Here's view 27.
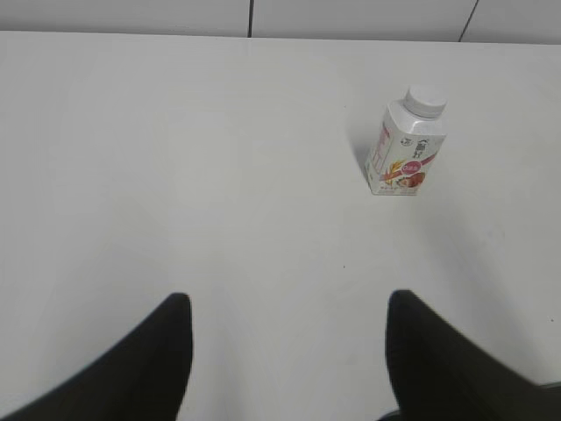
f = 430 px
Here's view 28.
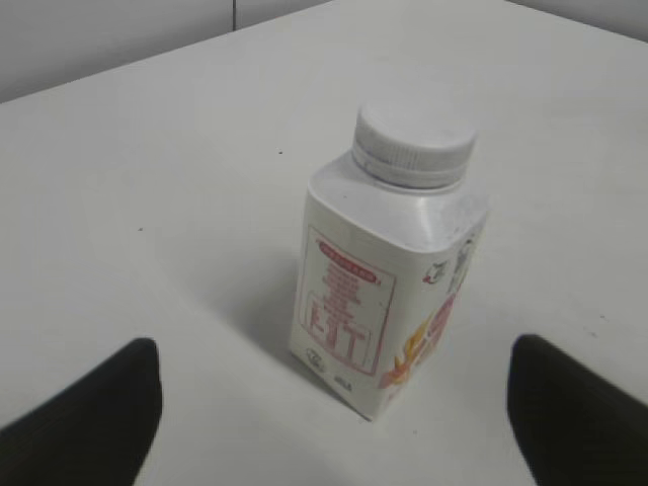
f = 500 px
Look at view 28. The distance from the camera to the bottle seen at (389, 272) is 6.9 in.
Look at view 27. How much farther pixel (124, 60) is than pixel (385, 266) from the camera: 8.4 in.
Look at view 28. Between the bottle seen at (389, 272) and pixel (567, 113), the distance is 13.3 in.
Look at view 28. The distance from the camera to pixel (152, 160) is 12.9 in.
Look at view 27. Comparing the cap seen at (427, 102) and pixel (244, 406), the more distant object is the cap seen at (427, 102).
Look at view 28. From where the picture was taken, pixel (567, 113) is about 17.1 in away.
